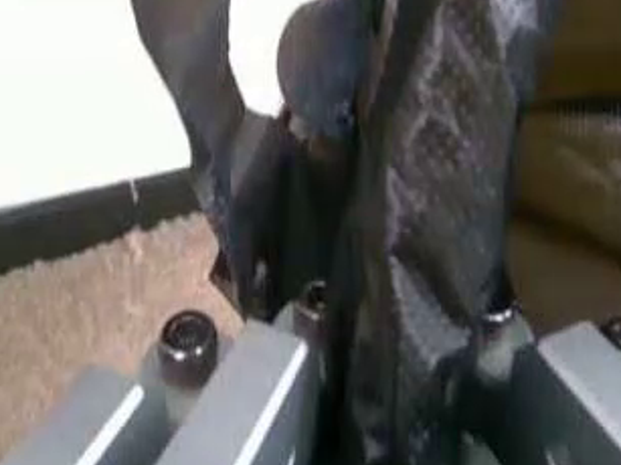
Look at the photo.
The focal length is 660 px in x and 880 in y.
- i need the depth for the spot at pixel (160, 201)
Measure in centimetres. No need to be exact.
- 65 cm
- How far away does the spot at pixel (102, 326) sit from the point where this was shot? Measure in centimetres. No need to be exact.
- 58 cm
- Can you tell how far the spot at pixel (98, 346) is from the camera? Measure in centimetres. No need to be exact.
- 57 cm
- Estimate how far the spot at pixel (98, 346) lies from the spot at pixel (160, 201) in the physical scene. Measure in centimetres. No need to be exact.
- 13 cm
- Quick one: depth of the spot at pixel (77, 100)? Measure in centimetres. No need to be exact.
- 50 cm
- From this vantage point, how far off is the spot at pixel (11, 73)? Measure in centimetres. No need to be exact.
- 44 cm
